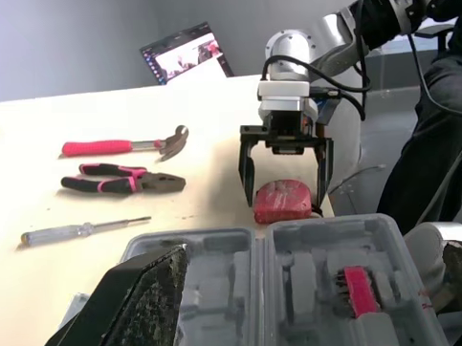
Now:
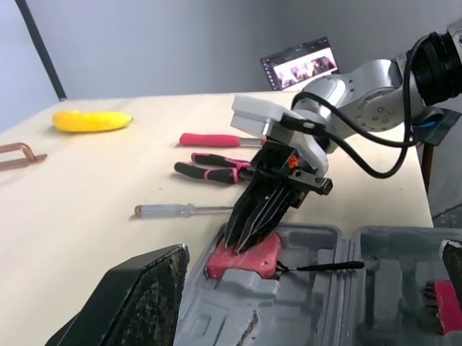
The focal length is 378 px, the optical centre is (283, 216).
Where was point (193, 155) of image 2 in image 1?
[81, 166]
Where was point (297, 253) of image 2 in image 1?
[213, 259]
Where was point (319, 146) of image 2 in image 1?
moved
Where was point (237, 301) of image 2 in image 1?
hidden
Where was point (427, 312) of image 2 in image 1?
[340, 299]
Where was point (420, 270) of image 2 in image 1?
[331, 259]
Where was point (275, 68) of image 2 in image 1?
[158, 58]
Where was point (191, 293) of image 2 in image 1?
hidden
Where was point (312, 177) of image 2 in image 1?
moved
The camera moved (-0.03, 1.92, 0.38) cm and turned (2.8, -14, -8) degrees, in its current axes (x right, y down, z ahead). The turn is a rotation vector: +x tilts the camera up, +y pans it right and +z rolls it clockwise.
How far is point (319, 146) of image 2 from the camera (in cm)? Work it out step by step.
In image 1: it moved, so can't triangulate
Estimated depth ~ 31.8 cm
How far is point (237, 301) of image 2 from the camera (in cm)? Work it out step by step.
In image 1: hidden, so can't triangulate
Estimated depth ~ 29.2 cm
